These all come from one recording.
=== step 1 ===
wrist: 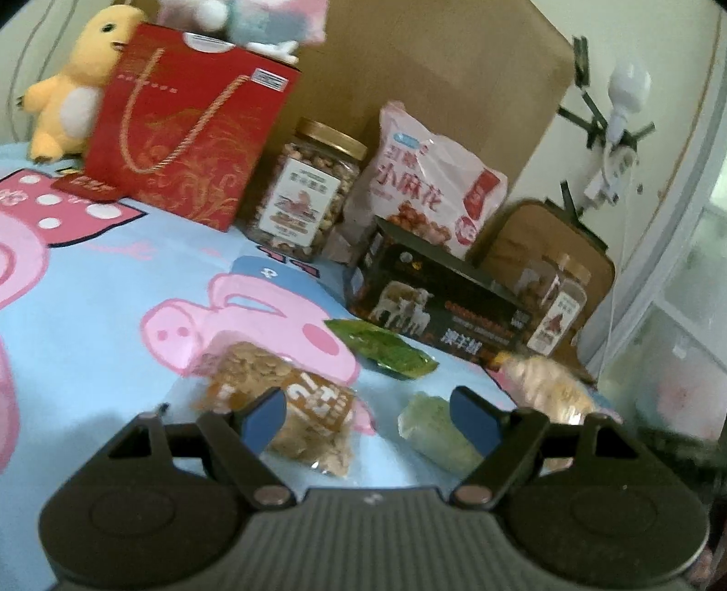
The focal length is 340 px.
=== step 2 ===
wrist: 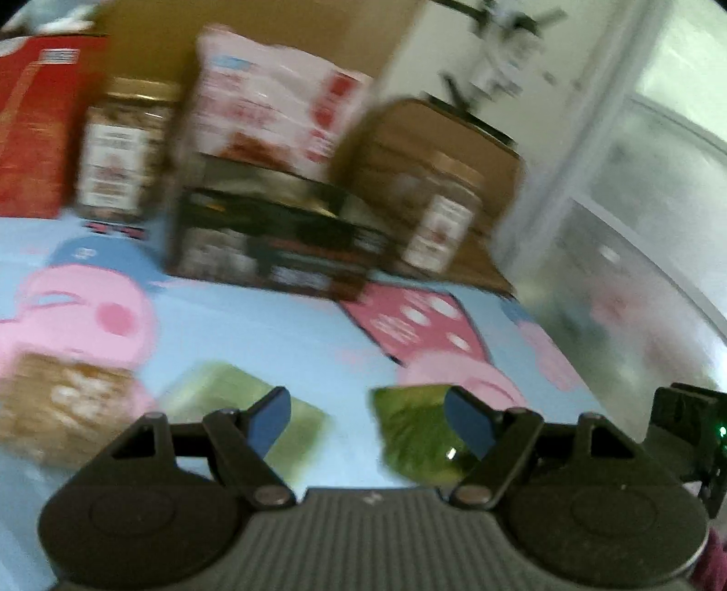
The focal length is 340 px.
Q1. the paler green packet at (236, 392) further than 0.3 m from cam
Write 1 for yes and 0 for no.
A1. 0

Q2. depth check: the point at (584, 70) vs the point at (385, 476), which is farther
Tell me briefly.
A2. That's the point at (584, 70).

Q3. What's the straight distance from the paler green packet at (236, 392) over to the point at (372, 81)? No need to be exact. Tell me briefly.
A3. About 0.45 m.

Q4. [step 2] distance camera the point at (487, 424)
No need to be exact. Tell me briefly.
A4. 0.10 m.

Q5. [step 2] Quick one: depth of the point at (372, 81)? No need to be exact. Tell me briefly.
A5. I'd say 0.43 m.

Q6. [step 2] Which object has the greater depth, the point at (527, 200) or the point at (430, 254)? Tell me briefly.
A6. Farther: the point at (527, 200)

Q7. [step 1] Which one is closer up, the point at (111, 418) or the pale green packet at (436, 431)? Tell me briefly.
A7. The point at (111, 418).

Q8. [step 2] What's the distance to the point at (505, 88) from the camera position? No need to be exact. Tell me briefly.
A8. The point at (505, 88) sits about 0.43 m away.

